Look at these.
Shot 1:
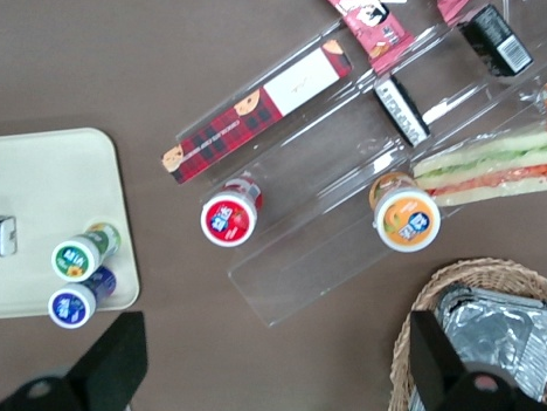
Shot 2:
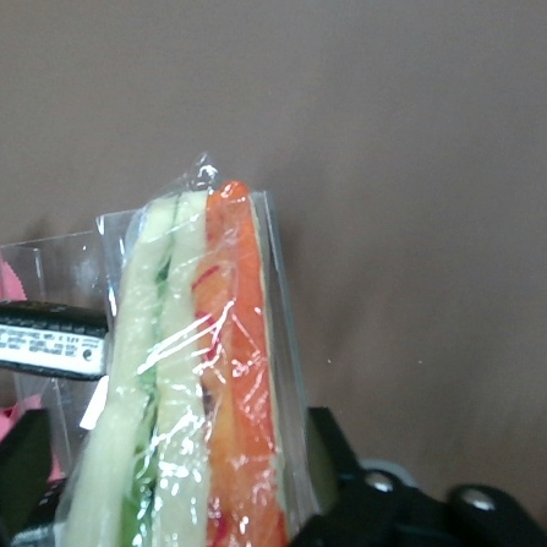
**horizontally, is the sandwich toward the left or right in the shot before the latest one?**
right

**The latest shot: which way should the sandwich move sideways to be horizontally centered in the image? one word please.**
right

